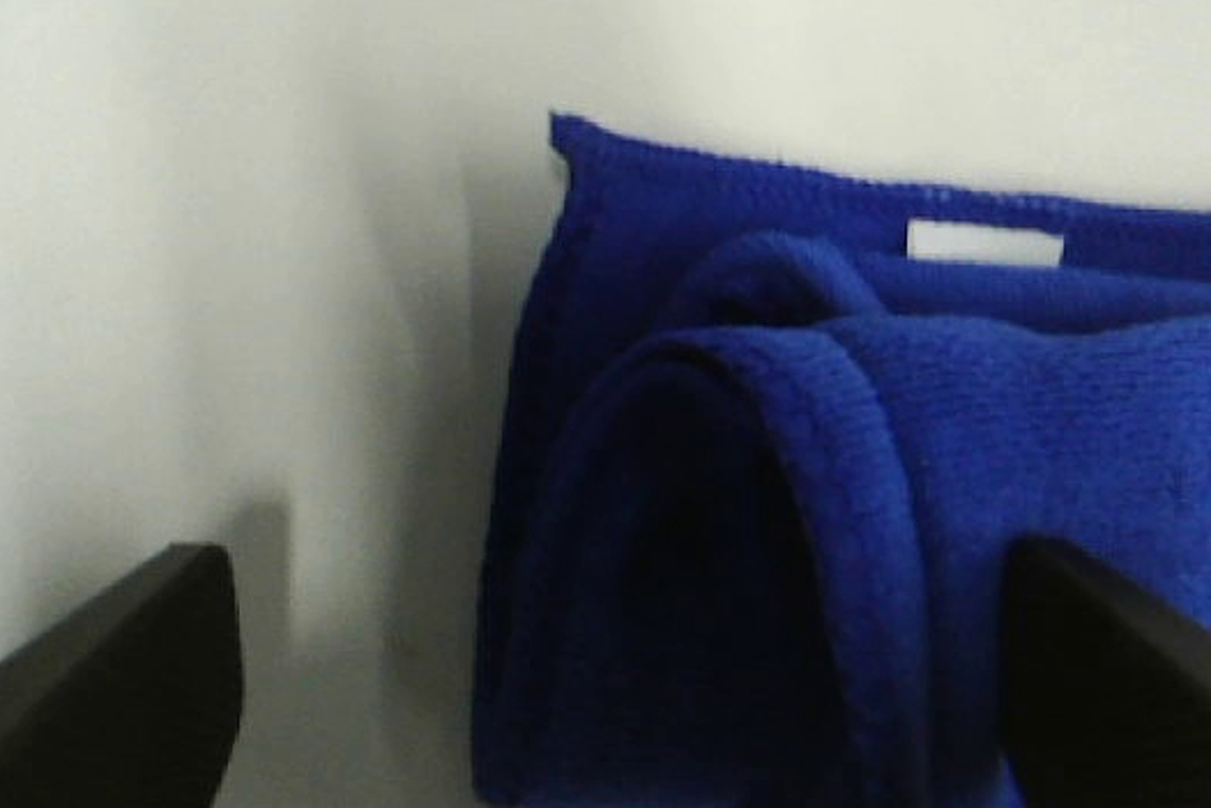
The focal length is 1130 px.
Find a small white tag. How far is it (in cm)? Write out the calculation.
Pixel: (984, 240)
Endpoints: (907, 238), (1063, 250)
Apparent span = sqrt((1063 - 907)^2 + (250 - 238)^2) = 156 px
Actual span ≈ 2.6 cm
Distance from the camera = focal length * actual span / apparent span = 1130 * 2.6 / 156 = 18.8 cm
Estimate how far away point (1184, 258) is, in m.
0.183
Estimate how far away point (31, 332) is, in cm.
15.2
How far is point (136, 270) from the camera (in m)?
0.155
